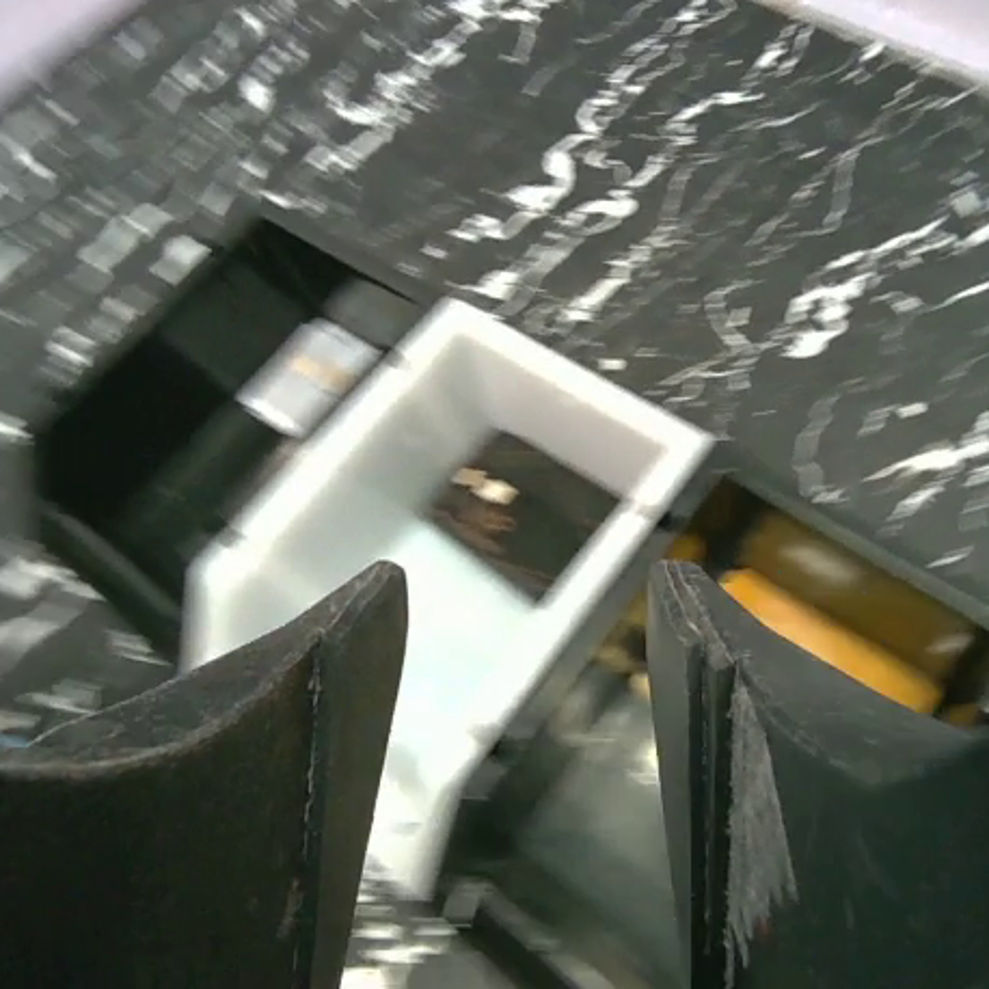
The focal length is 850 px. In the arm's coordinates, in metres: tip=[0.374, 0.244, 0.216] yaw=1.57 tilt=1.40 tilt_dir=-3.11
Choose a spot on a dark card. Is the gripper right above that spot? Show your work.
Dark card: at (515, 504)
Going straight down, the gripper lands at: (642, 780)
Error right in the picture: about -0.048 m
Error up in the picture: about 0.115 m
Picture right, in the arm's axes = (cos(yaw), sin(yaw)) = (cos(1.57), sin(1.57)) = (0.001, 1.000)
Picture up, in the arm's axes = (-sin(yaw), cos(yaw)) = (-1.000, 0.001)
Move = error right * picture right + error up * picture up = -0.048 * (0.001, 1.000) + 0.115 * (-1.000, 0.001) = (-0.115, -0.048) m
Goal = tip + move = (0.374, 0.244) + (-0.115, -0.048) = (0.259, 0.196) m
Distance to move = sqrt((-0.115)^2 + (-0.048)^2) = 0.125 m
Lined up (within 0.02 m)? 0.125 >= 0.02, so no
